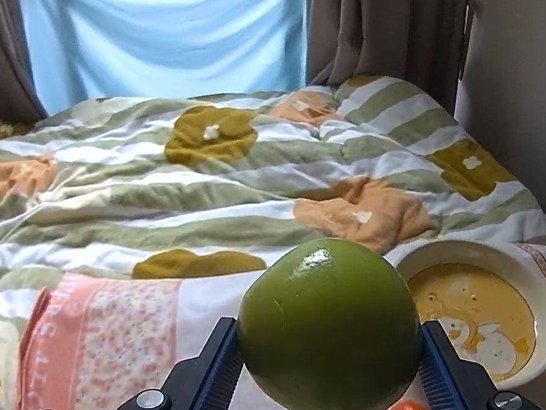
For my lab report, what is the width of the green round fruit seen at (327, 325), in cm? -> 5.0cm.
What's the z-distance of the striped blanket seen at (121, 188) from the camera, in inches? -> 30.7in.
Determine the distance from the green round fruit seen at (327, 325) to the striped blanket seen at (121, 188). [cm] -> 85.0cm.
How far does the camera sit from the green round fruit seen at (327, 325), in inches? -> 3.6in.
